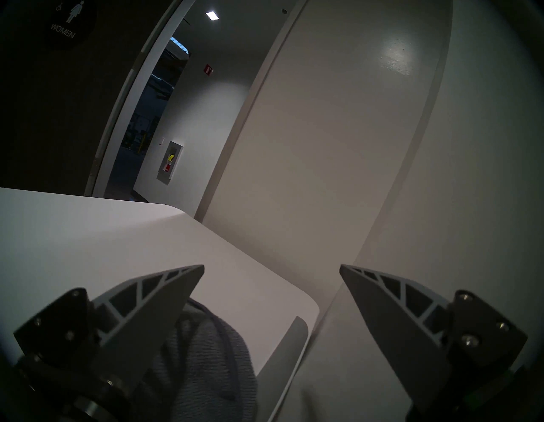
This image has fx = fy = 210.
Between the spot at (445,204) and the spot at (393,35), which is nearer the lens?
spot at (445,204)
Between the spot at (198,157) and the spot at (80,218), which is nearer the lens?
spot at (80,218)
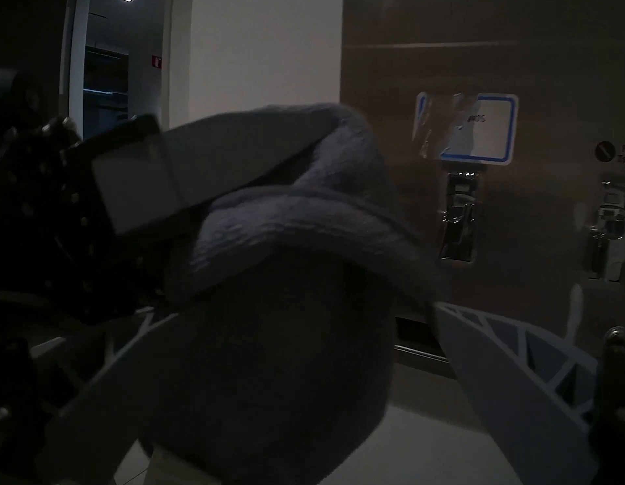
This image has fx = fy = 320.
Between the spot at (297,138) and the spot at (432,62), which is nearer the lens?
spot at (297,138)
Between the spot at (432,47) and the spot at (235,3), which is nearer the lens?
spot at (432,47)
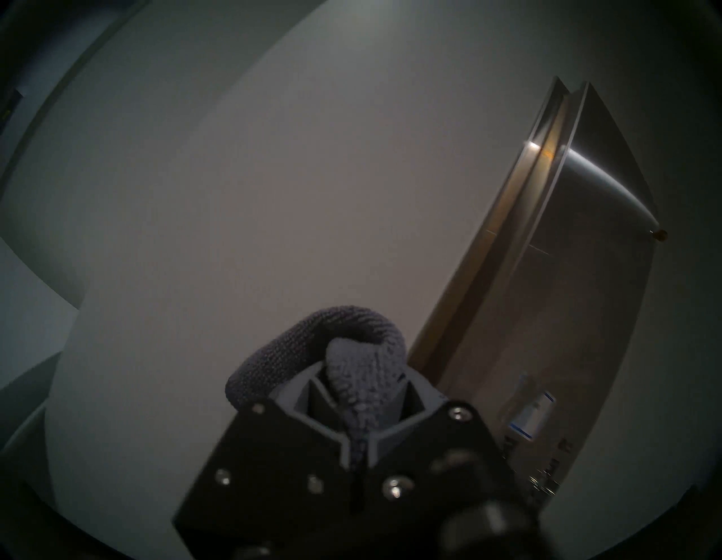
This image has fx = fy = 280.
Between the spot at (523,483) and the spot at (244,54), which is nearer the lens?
spot at (244,54)
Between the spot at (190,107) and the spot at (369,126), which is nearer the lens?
spot at (190,107)
